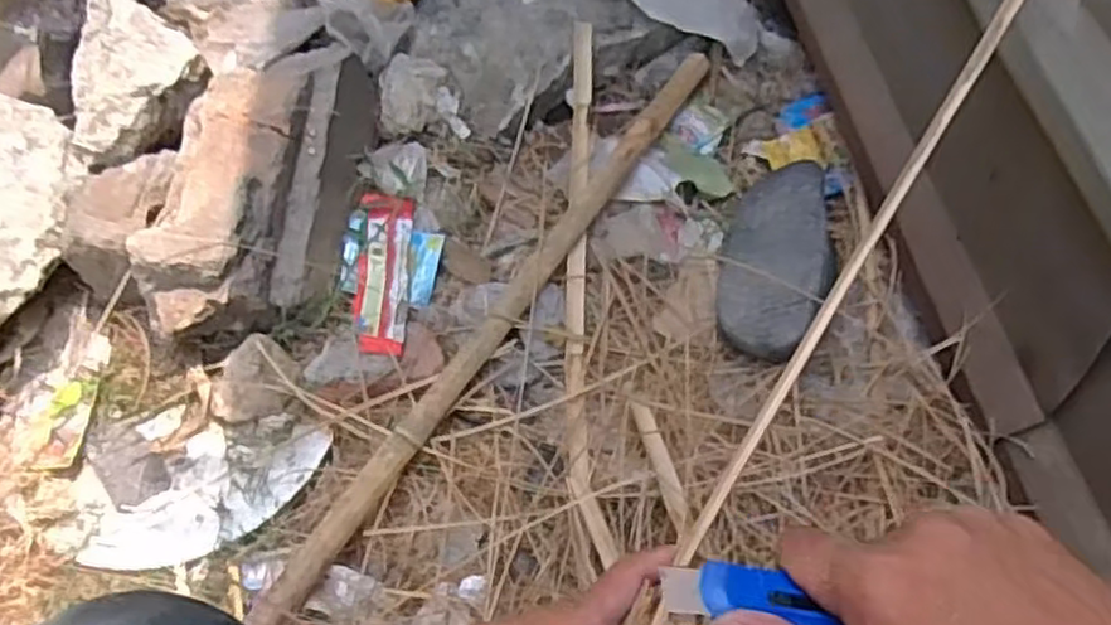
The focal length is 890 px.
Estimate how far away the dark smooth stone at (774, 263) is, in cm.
94.4
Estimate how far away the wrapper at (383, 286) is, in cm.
97.9
